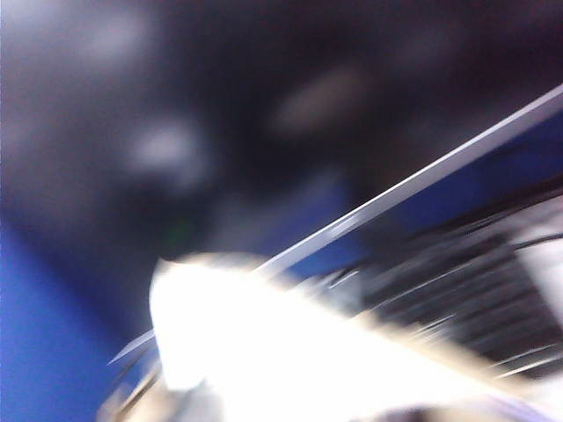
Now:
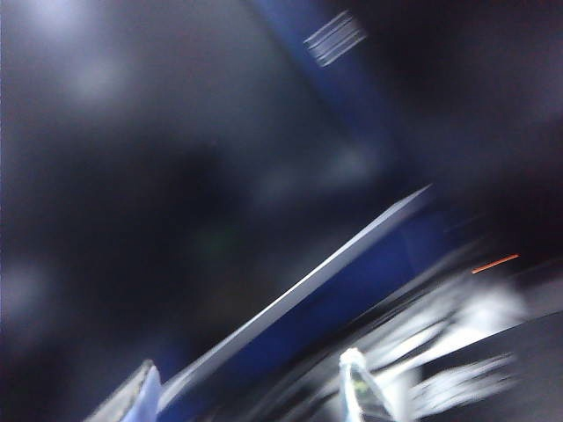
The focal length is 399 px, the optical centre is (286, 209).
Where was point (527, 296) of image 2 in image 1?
out of view
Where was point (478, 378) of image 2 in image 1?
out of view
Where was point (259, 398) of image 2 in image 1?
[428, 242]
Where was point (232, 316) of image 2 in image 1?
[423, 147]
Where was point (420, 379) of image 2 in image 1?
out of view
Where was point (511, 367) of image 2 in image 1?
out of view
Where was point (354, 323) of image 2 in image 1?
[549, 181]
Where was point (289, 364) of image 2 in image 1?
[462, 216]
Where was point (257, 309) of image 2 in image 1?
[453, 141]
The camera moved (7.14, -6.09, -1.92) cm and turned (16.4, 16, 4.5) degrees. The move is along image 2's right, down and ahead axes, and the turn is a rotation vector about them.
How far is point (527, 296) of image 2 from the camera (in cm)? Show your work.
Match in image 1: out of view, so can't triangulate
Estimated depth ≈ 39.7 cm
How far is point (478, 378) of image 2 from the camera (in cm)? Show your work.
Match in image 1: out of view, so can't triangulate
Estimated depth ≈ 35.7 cm
